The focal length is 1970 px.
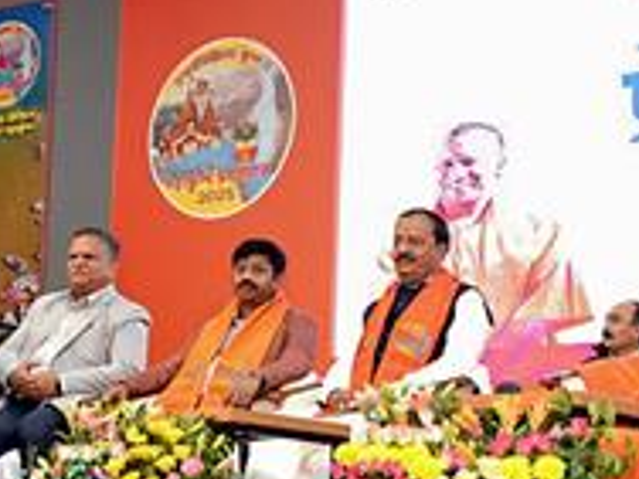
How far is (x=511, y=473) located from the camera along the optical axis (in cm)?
362

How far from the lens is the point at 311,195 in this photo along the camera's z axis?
25.8 ft

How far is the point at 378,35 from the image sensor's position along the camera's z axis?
755cm

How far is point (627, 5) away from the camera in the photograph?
6806mm

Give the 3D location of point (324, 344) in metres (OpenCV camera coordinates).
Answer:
(0.02, 0.40, 7.57)

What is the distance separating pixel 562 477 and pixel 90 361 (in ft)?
9.07

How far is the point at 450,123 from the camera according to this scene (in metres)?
7.23

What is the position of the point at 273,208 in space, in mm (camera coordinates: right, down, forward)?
(-177, -123, 8007)

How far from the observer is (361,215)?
748 cm

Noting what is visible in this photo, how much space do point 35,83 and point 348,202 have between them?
206 cm

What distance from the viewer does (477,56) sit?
23.4 ft

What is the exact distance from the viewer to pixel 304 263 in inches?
309

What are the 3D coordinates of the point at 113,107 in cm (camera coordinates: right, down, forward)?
(-87, -57, 868)

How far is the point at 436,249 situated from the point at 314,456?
0.75 metres

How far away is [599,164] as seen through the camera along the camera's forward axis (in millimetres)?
6800
